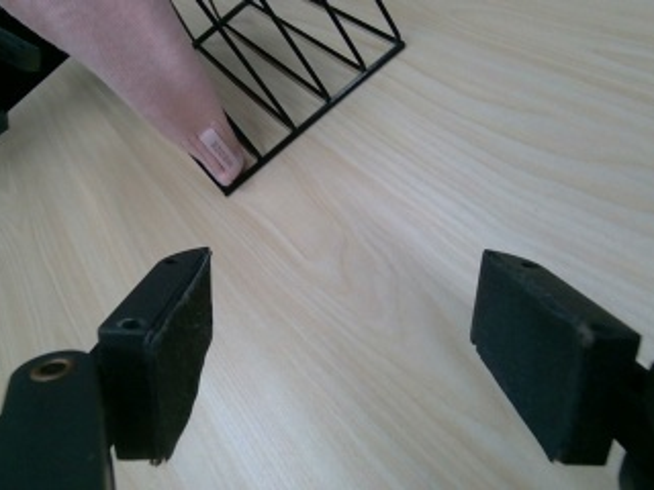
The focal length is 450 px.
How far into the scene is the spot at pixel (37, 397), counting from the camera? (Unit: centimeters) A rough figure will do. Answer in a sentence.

The spot at pixel (37, 397) is at a depth of 6 centimeters.

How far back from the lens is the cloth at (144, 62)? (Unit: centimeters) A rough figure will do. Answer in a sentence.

The distance from the camera to the cloth at (144, 62) is 23 centimeters.

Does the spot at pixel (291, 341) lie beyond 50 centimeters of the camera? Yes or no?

no

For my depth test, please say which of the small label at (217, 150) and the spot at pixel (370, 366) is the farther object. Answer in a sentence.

Ranking the small label at (217, 150) and the spot at pixel (370, 366) by depth, the farther comes out as the small label at (217, 150).

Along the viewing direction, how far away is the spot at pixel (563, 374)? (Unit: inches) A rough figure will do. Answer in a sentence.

The spot at pixel (563, 374) has a depth from the camera of 3 inches.

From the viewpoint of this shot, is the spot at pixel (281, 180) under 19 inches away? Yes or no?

yes

